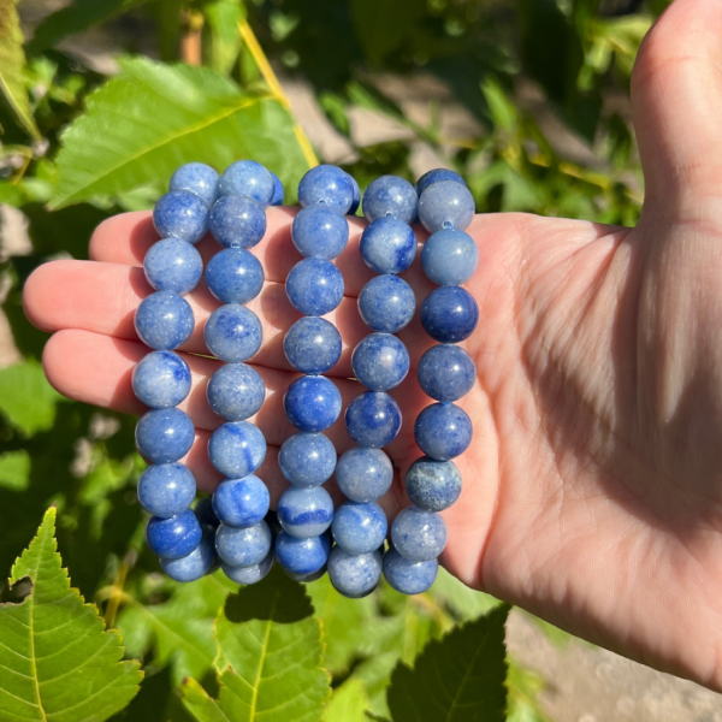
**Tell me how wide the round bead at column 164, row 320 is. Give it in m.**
~0.010 m

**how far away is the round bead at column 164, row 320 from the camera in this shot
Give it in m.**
~0.179 m

